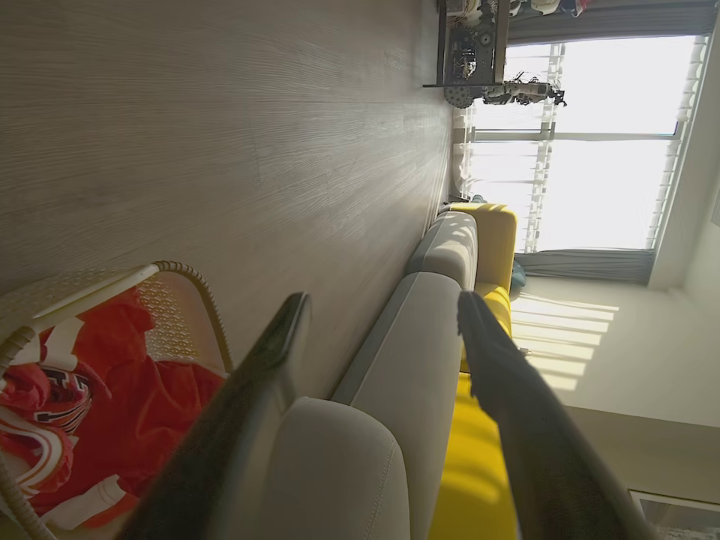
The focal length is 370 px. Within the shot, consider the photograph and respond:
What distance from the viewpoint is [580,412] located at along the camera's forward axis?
7.398 ft

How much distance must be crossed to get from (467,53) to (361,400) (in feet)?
10.23

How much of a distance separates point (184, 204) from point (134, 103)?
15.3cm

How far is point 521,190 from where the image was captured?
3800 millimetres

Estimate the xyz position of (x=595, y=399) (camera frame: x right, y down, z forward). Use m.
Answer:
(1.577, 0.873, 2.317)

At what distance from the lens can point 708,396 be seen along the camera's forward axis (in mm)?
2323

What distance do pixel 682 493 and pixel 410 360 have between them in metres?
2.21

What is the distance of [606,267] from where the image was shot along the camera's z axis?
12.498 feet

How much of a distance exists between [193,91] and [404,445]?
91.7 cm

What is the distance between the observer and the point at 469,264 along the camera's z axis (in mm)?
2188

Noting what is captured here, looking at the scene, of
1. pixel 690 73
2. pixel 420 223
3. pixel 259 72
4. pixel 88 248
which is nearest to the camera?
pixel 88 248

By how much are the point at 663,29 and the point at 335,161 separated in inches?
145.67

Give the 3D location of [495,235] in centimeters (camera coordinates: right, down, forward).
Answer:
(114.1, -28.9, 300.1)

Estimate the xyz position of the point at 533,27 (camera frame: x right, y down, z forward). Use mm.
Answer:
(1562, -2202, 3067)

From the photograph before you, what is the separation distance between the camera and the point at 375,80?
1.38 meters

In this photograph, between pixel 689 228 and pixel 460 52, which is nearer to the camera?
pixel 460 52

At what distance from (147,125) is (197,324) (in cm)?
28.6

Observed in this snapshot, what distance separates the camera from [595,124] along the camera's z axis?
3377 millimetres

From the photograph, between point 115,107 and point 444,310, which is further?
point 444,310

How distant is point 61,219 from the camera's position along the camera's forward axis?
432mm

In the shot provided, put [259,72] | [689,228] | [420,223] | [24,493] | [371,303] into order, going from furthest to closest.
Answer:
1. [689,228]
2. [420,223]
3. [371,303]
4. [259,72]
5. [24,493]

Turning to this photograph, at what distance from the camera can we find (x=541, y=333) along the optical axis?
2978 mm

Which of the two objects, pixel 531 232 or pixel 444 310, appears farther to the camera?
pixel 531 232
